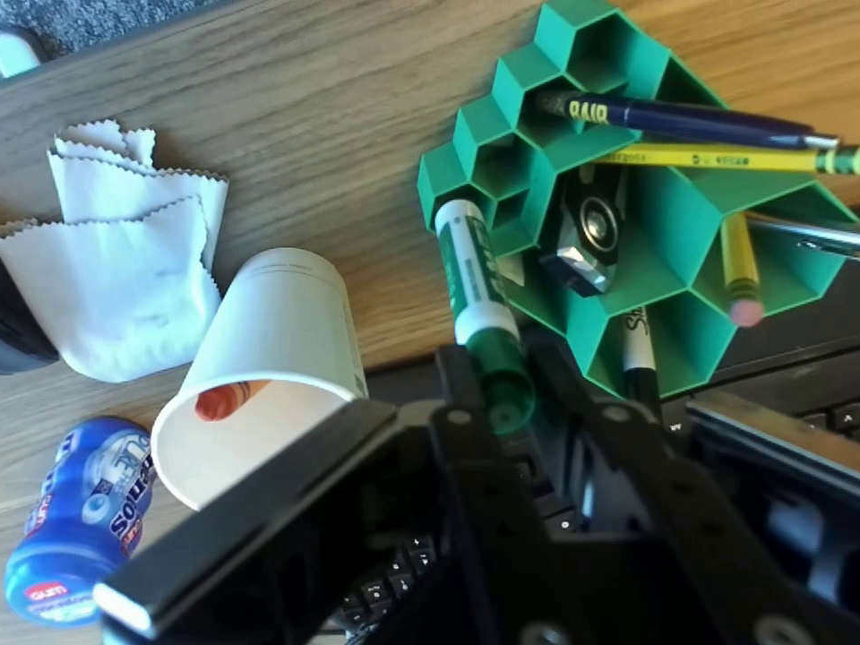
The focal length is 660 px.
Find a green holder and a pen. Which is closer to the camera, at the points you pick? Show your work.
Green holder: pixel (666, 223), depth ≈ 24.1 cm
Pen: pixel (473, 270), depth ≈ 20.0 cm
Compare the depths: 20.0 < 24.1
Closer to the camera: pen
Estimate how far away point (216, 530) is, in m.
0.09
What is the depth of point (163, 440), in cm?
24.1
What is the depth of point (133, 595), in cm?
8.1
